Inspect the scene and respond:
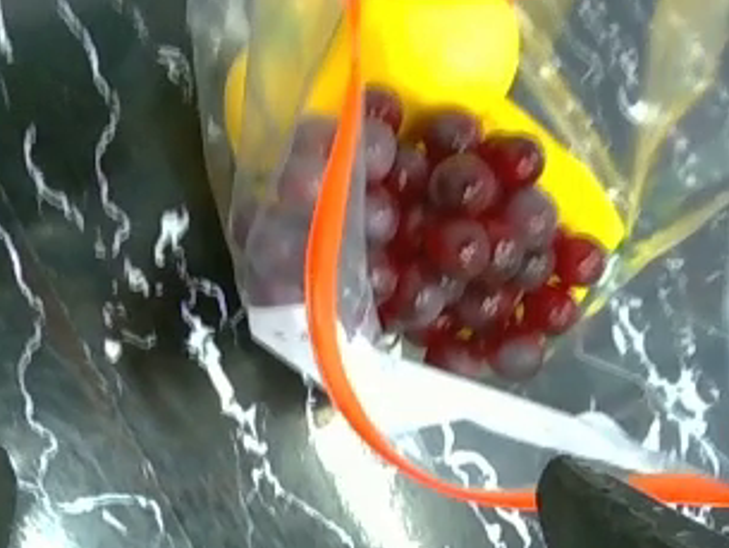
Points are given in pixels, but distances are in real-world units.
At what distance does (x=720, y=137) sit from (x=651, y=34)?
7.1 cm

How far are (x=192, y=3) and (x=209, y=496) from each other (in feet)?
0.668

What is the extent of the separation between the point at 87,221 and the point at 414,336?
0.136m

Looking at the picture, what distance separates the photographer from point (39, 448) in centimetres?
32.8

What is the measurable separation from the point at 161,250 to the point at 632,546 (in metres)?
0.285

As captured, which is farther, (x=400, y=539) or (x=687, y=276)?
(x=687, y=276)

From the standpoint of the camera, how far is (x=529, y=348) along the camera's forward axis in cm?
33.5

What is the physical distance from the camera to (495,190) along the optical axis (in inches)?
12.34

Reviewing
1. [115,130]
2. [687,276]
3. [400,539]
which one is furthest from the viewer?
[687,276]

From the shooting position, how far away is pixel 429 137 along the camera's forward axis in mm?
320

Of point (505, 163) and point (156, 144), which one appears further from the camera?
point (156, 144)

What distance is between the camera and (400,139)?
32.0cm

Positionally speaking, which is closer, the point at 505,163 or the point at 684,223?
the point at 505,163

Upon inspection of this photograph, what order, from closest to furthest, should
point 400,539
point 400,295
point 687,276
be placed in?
point 400,295 < point 400,539 < point 687,276

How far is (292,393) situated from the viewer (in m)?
0.385

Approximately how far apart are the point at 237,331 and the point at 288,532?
0.084 metres

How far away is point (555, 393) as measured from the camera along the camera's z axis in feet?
1.498

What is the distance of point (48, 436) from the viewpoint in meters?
0.330

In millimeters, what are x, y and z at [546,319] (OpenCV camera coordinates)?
(64, 17, 340)

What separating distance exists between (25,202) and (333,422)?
0.153m

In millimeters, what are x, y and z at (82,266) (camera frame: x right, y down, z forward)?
(-108, -3, 350)

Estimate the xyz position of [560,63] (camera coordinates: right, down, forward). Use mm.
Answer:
(100, -107, 501)

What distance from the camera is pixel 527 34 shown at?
492 millimetres
